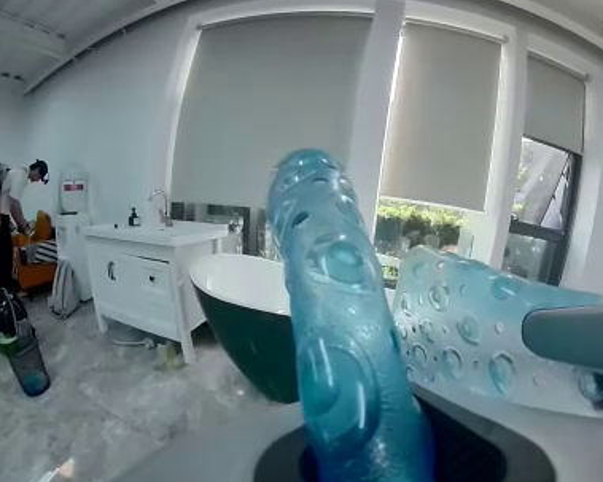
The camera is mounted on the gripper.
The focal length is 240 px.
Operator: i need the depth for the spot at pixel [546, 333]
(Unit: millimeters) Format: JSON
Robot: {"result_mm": 69}
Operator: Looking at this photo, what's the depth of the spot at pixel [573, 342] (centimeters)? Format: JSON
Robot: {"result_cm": 5.3}
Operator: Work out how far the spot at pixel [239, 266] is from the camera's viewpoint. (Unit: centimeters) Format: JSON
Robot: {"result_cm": 157.9}
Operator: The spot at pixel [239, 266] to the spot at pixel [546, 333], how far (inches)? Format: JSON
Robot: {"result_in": 62.9}
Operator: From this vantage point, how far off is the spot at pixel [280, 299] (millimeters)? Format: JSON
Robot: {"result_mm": 1608}
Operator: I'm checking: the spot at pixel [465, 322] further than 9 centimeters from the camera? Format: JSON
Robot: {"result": true}
